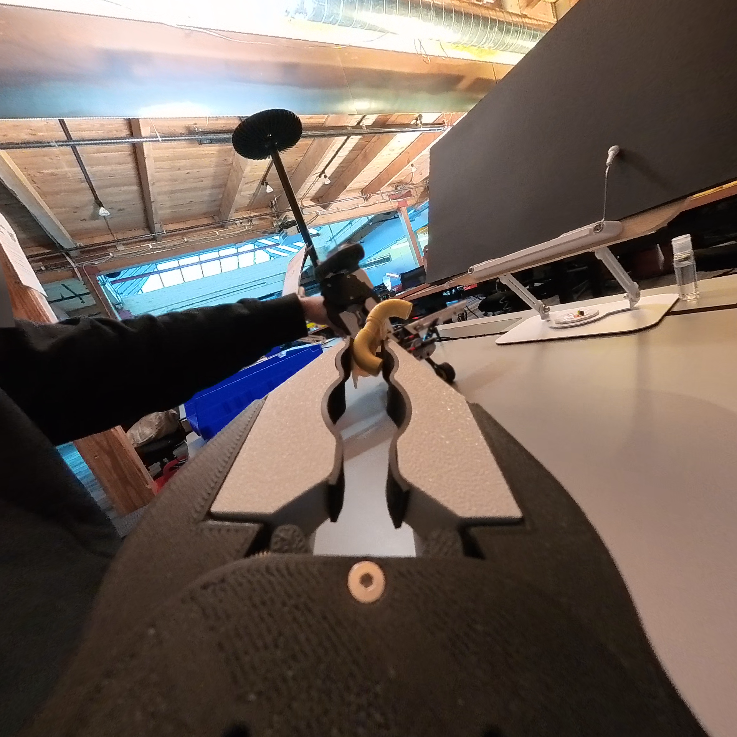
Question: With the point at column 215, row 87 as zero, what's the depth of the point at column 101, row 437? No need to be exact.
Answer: -2 ft

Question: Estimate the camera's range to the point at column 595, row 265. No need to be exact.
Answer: 6 ft

